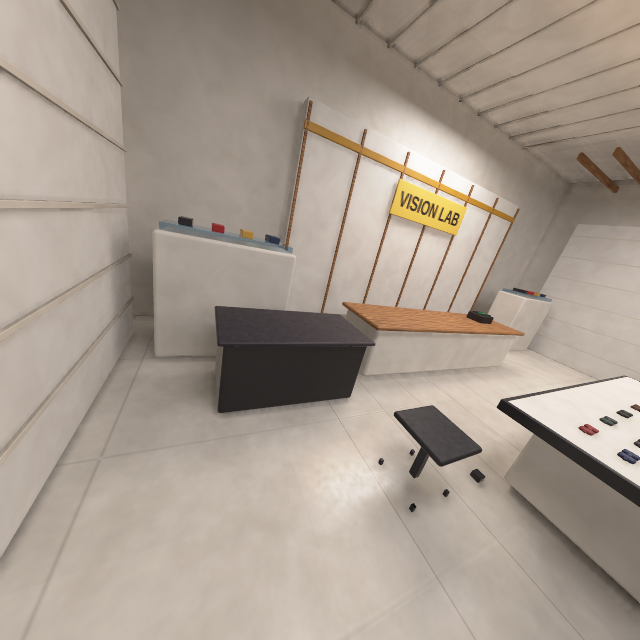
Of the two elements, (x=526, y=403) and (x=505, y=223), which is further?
(x=505, y=223)

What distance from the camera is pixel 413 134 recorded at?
3866 millimetres

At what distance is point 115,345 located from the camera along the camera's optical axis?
2.295 meters

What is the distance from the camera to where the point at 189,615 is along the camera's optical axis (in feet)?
3.322

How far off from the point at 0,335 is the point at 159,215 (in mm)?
2578

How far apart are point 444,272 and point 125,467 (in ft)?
18.976

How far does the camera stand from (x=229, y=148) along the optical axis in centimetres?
298.9

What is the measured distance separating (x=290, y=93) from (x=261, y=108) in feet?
1.435

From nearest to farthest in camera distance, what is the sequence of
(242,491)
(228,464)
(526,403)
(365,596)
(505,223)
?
1. (365,596)
2. (242,491)
3. (228,464)
4. (526,403)
5. (505,223)

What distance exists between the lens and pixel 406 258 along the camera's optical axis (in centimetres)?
459.2

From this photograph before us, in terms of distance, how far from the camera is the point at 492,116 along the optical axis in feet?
13.773

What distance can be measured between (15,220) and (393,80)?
4585 millimetres

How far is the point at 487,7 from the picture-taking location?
247.4 cm

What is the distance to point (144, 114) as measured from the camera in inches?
101.56

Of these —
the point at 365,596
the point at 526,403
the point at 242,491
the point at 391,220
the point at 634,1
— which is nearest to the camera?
the point at 365,596

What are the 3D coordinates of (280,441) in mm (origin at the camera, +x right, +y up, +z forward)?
(-325, -1001, 1928)

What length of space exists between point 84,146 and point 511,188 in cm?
714.3

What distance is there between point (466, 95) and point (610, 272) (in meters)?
5.012

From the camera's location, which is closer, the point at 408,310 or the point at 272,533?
the point at 272,533

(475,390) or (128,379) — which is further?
(475,390)

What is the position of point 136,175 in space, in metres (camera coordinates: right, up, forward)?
(-2.154, 1.696, 2.748)

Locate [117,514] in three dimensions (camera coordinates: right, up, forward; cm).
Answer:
(-109.9, -105.6, 127.0)

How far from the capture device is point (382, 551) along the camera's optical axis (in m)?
1.382
